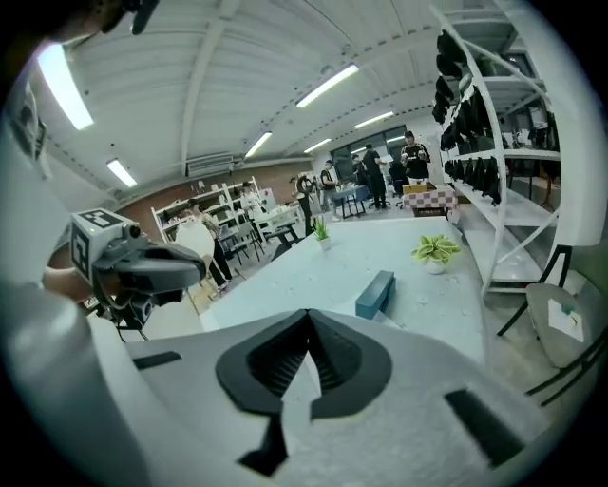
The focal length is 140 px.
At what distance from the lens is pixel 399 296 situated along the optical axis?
241 millimetres

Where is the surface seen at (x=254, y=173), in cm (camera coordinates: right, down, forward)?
(-170.7, -212.8, 433.4)

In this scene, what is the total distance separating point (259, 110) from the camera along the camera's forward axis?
2.343 metres

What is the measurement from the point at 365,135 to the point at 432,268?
6006 millimetres

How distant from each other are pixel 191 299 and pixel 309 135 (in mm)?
5187

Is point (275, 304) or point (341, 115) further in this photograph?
point (341, 115)

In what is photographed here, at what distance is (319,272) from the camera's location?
0.418 m

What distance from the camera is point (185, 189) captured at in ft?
10.482

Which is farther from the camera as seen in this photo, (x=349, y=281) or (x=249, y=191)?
(x=249, y=191)

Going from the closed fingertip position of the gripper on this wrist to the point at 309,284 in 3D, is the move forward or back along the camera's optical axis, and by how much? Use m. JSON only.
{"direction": "forward", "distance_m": 0.269}

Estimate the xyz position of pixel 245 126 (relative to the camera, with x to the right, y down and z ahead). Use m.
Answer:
(-1.428, -2.633, 2.731)

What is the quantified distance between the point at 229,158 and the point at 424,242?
15.666 ft

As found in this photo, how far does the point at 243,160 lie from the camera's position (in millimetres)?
4015

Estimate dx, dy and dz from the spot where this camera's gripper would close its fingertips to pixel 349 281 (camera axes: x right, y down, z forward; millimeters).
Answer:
(116, 56, 234)

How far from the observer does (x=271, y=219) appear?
8.230 feet

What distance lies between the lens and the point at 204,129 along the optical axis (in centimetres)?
213.9

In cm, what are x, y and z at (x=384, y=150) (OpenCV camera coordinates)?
(285.1, -315.7, 430.9)

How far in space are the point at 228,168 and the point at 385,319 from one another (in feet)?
16.320

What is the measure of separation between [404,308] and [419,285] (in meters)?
0.070

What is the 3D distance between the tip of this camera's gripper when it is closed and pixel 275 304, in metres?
0.269

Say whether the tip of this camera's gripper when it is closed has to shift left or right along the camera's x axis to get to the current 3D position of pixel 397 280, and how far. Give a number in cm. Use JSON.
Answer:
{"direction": "right", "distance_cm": 21.5}

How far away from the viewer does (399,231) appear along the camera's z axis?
489 mm

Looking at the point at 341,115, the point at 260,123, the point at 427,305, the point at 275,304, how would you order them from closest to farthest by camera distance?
1. the point at 427,305
2. the point at 275,304
3. the point at 260,123
4. the point at 341,115

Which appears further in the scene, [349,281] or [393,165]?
[393,165]

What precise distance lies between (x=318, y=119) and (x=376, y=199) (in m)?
2.795

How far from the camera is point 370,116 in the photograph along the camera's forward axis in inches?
137.79

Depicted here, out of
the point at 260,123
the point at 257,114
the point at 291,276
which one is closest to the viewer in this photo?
the point at 291,276
